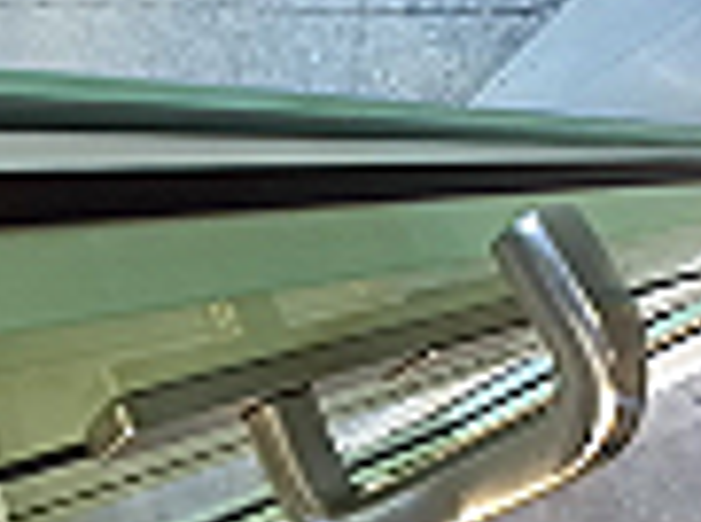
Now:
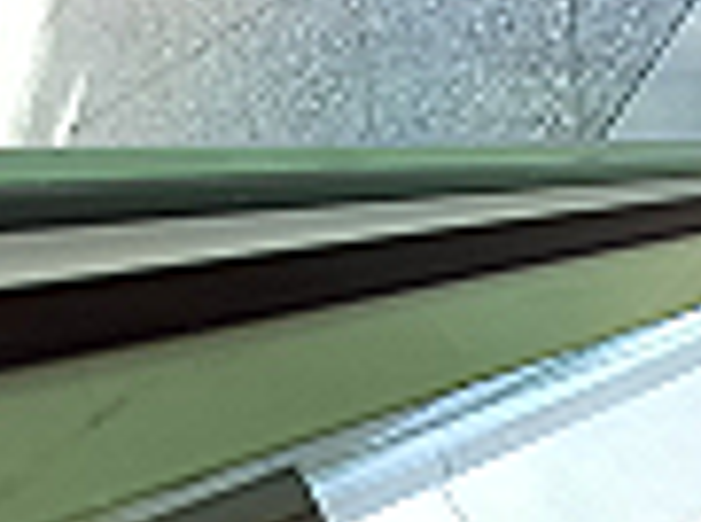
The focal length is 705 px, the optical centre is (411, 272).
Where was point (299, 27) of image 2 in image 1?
out of view
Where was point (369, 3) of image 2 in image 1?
out of view
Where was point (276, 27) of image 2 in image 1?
out of view
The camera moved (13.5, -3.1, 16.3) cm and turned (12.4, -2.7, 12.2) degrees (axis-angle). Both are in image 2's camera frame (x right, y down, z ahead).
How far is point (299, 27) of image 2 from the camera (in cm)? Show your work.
Same point in image 1: out of view, so can't triangulate
Depth by eye ≈ 142.2 cm
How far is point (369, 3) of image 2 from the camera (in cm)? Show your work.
Same point in image 1: out of view, so can't triangulate
Depth by eye ≈ 129.3 cm
